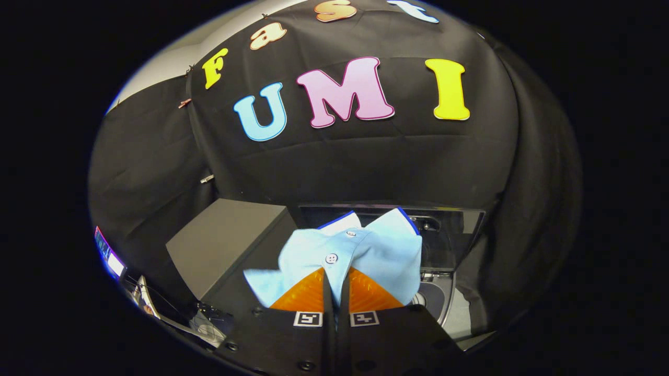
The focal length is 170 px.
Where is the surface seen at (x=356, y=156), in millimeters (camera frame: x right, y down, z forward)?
(77, -196, 749)

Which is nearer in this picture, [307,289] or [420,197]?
[307,289]

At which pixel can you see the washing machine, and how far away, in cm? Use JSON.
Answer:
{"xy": [436, 297], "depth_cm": 27.4}

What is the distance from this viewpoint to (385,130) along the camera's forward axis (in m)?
0.639

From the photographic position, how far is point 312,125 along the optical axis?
2.320ft

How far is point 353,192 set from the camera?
870 millimetres

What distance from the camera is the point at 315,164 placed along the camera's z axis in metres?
0.832

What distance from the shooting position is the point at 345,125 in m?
0.671

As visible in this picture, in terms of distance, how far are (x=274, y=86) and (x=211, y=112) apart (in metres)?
0.546

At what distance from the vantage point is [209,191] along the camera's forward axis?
3.416ft

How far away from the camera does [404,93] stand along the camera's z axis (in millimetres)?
519

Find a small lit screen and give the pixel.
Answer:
(106, 256)

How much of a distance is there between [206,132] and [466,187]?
1.652 metres

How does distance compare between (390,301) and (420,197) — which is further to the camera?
(420,197)

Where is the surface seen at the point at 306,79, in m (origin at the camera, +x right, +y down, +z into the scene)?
(-0.144, -0.578, 0.570)

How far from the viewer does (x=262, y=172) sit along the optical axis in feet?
3.127

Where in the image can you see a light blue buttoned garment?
(365, 250)

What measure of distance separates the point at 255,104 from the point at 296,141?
0.338 m

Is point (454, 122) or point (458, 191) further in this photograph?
point (458, 191)

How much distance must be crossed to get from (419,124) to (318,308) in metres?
0.724
